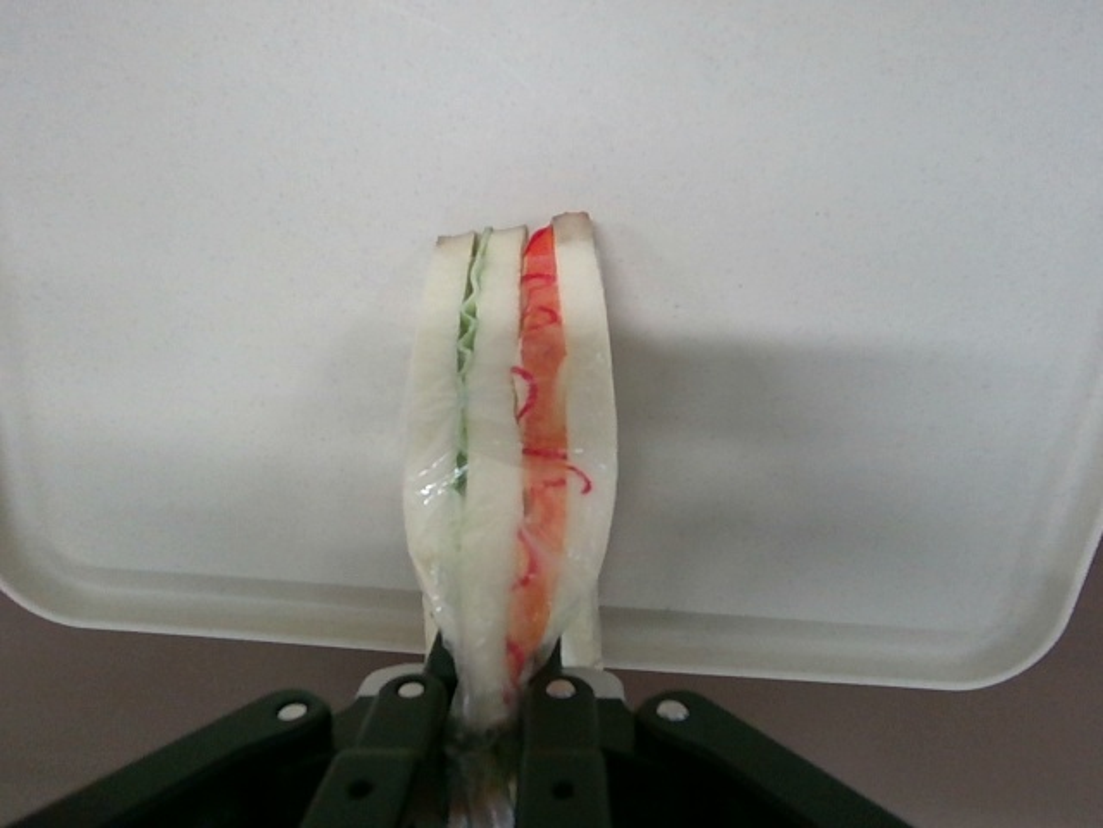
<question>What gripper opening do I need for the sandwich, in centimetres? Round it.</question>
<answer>5 centimetres</answer>
